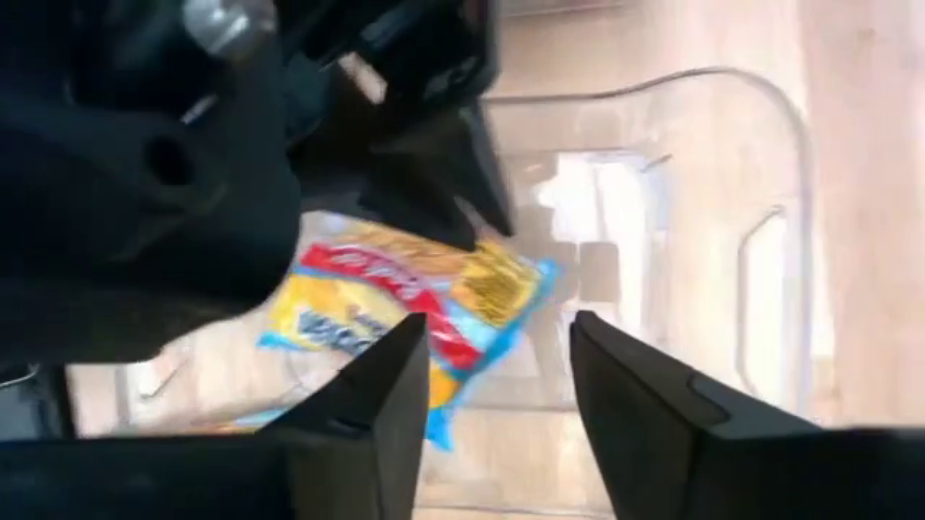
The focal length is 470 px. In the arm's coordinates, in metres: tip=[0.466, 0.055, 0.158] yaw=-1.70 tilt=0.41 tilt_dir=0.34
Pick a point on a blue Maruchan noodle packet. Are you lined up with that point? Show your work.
Blue Maruchan noodle packet: pixel (483, 304)
Where the gripper would land: (530, 301)
Offset right in the picture ≈ -0.022 m
Offset up in the picture ≈ -0.001 m
Picture right, in the arm's axes = (cos(yaw), sin(yaw)) = (cos(-1.70), sin(-1.70)) = (-0.129, -0.992)
Picture up, in the arm's axes = (-sin(yaw), cos(yaw)) = (0.992, -0.129)
Move = offset right × picture right + offset up × picture up = -0.022 × (-0.129, -0.992) + (-0.001) × (0.992, -0.129) = (0.002, 0.022) m
Target = tip + move = (0.466, 0.055) + (0.002, 0.022) = (0.468, 0.077) m
Distance to move = √(0.002² + 0.022²) = 0.022 m
Lined up (within 0.02 m)? 0.022 ≥ 0.02, so no
